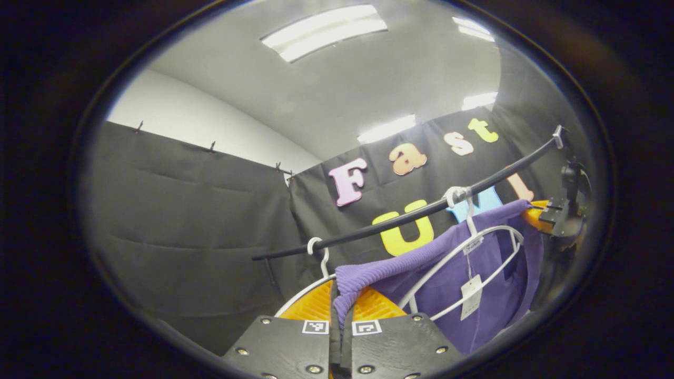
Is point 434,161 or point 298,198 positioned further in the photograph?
point 298,198

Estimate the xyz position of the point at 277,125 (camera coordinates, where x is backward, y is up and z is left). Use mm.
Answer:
(-2162, 1087, 867)

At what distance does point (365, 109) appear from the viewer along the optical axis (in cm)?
232.3

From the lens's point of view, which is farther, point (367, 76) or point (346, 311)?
point (367, 76)

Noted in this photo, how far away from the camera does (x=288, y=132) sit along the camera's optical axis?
7.836 feet

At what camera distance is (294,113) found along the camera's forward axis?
212.1cm

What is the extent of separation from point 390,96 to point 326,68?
1065 millimetres

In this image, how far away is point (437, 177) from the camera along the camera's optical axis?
32.60 inches

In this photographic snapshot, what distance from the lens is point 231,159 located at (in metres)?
1.075

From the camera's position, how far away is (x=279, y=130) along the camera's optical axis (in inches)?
90.03

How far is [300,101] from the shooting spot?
1.950m

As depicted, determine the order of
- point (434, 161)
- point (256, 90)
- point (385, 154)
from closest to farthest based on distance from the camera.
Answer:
point (434, 161), point (385, 154), point (256, 90)

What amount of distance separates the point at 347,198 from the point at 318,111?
5.862ft

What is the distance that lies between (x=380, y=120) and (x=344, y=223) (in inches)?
91.13

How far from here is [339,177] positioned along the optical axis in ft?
3.942

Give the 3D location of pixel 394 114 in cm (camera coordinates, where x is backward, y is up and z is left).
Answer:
(-243.9, 145.6, -95.7)

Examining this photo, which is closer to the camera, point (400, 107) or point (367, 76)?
point (367, 76)

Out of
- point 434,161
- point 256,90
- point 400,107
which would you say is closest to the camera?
point 434,161

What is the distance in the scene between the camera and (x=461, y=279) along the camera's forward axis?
0.135 m

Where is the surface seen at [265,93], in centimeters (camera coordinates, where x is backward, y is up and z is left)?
(-165.0, 139.0, 90.0)

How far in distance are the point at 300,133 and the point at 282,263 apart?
88.17 inches

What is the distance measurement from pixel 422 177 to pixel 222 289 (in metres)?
1.256

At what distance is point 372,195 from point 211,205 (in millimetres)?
964
